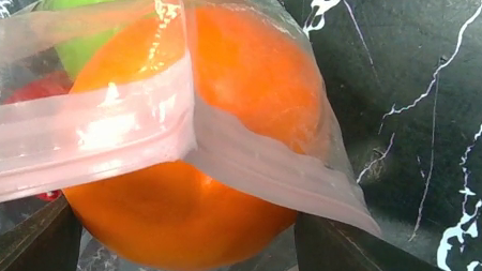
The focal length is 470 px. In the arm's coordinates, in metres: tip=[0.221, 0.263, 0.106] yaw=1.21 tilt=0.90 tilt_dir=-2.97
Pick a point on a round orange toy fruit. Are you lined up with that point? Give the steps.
Round orange toy fruit: at (172, 220)
Going straight down, the gripper lands at: (188, 203)
Offset right in the picture ≈ 0.015 m (measured parallel to the ground, though from here the point appears left of the landing spot)
Offset up in the picture ≈ 0.005 m (measured parallel to the ground, though from here the point appears below the landing spot)
Picture right, in the arm's axes = (cos(yaw), sin(yaw)) = (cos(1.21), sin(1.21)) = (0.353, 0.936)
Picture up, in the arm's axes = (-sin(yaw), cos(yaw)) = (-0.936, 0.353)
Move = offset right · picture right + offset up · picture up = 0.015 · (0.353, 0.936) + 0.005 · (-0.936, 0.353) = (0.001, 0.016) m
Target = tip + move = (0.221, 0.263) + (0.001, 0.016) = (0.222, 0.279) m
Length of the move = √(0.001² + 0.016²) = 0.016 m
Lined up (within 0.02 m)? 0.016 < 0.02, so yes
